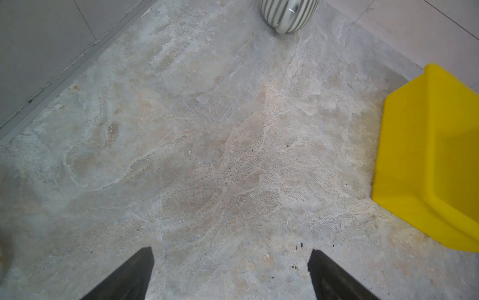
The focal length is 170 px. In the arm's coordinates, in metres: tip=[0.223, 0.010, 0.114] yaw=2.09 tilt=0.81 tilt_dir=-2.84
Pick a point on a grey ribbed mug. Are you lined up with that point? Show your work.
Grey ribbed mug: at (287, 15)
Spot straight below the gripper: (210, 233)
Gap right in the picture: about 0.104 m
Gap up in the picture: about 0.301 m
Picture right, in the arm's axes = (cos(yaw), sin(yaw)) = (cos(2.09), sin(2.09)) = (-0.496, 0.868)
Picture up, in the arm's axes = (-sin(yaw), cos(yaw)) = (-0.868, -0.496)
Move = gap right * picture right + gap up * picture up = 0.104 * (-0.496, 0.868) + 0.301 * (-0.868, -0.496) = (-0.313, -0.059) m
Goal = tip + move = (0.223, 0.010) + (-0.313, -0.059) = (-0.090, -0.049) m
Distance to move = sqrt((-0.313)^2 + (-0.059)^2) = 0.319 m
Lined up (within 0.02 m)? 0.319 >= 0.02, so no
